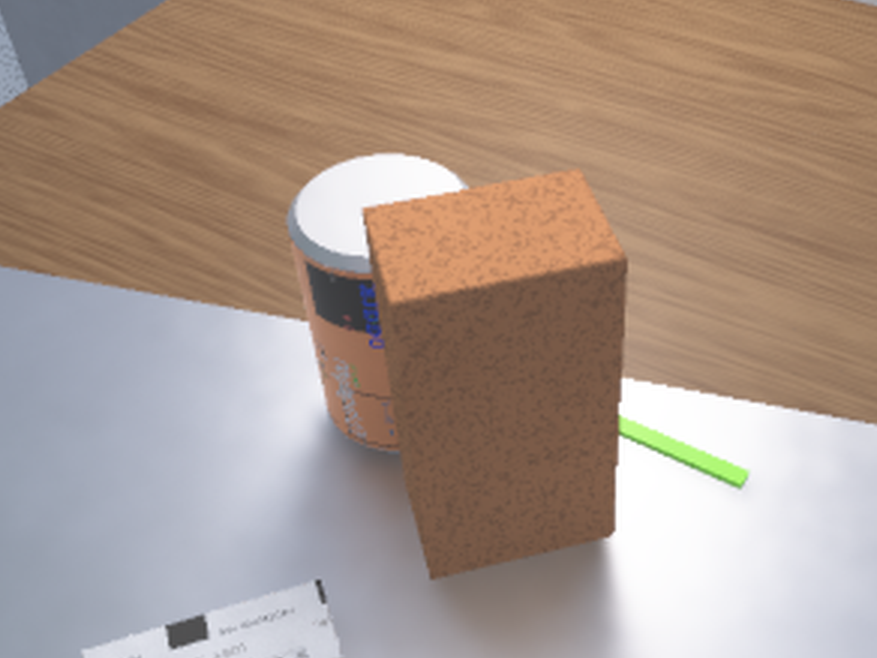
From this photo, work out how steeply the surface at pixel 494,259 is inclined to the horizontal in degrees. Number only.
0

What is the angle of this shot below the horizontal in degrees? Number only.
42

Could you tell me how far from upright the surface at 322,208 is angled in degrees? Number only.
90

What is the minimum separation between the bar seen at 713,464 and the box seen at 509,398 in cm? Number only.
1.5

